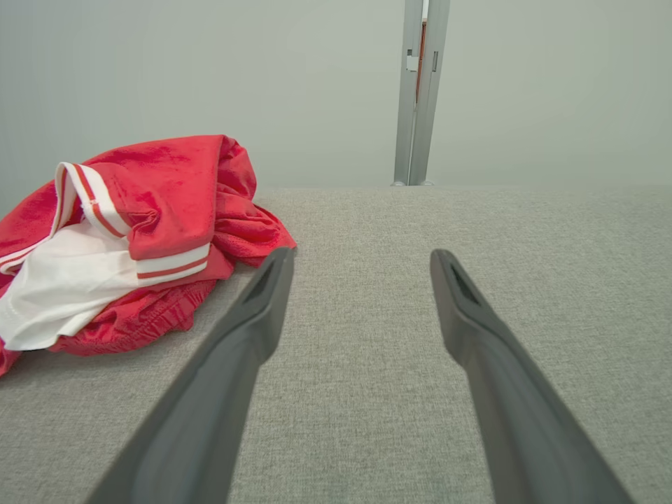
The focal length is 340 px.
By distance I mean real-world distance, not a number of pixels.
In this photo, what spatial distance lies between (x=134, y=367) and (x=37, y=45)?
28.49 inches

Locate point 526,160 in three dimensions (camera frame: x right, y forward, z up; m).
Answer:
(0.421, 0.726, 0.203)

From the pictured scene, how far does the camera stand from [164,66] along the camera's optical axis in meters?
0.629

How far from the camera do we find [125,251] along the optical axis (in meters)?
0.217

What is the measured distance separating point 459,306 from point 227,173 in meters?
0.281

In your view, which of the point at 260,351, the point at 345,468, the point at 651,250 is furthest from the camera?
the point at 651,250

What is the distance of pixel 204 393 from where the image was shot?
0.212ft

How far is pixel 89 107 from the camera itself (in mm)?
669

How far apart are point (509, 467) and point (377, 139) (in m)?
0.708

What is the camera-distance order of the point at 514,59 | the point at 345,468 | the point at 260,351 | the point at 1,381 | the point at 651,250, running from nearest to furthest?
the point at 260,351 → the point at 345,468 → the point at 1,381 → the point at 651,250 → the point at 514,59

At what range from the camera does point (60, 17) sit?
0.581 metres

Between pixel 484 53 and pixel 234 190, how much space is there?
56.6cm

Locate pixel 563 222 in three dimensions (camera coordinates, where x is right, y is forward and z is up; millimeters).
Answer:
(239, 345, 31)

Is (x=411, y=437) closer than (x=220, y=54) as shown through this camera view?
Yes

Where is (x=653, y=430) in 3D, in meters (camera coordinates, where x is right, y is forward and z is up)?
(0.176, 0.176, -0.100)

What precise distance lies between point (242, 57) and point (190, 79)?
0.111 metres

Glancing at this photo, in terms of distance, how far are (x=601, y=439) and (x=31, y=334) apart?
1.076 ft

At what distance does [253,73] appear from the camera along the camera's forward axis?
634mm

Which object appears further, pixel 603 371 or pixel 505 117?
pixel 505 117

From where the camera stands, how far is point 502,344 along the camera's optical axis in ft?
0.236

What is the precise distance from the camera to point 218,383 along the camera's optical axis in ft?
0.220

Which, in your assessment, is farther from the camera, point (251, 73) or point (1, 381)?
point (251, 73)

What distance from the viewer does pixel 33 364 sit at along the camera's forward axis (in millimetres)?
232
